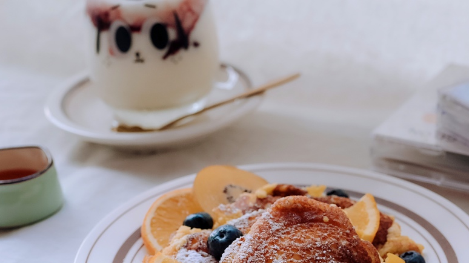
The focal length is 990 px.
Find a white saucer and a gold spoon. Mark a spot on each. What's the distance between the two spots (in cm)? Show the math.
White saucer: pixel (100, 118), depth ≈ 70.2 cm
Gold spoon: pixel (211, 106), depth ≈ 66.4 cm
Gap in the image plane ≈ 8.2 cm
Depth gap = 70.2 - 66.4 = 3.8 cm
Total distance = √(gap in the image plane² + depth gap²) = √(8.2² + 3.8²) = 9.0 cm
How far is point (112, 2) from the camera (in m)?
0.624
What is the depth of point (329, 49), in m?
0.799
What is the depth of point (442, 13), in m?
0.767
